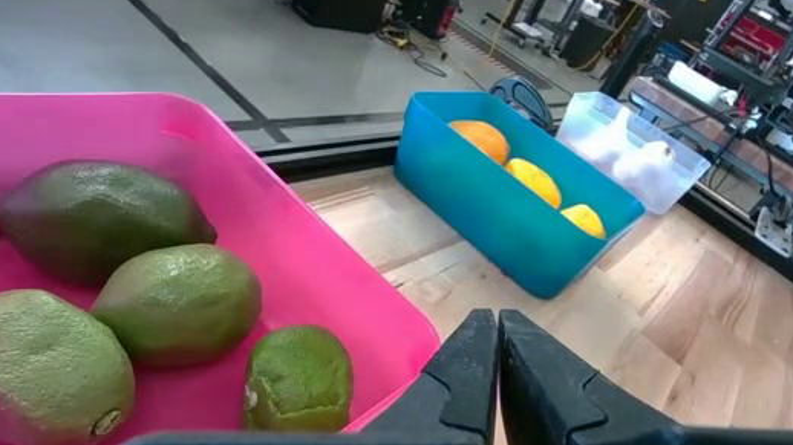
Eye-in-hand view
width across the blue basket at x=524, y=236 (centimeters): 17.3
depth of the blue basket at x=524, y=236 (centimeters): 34.4
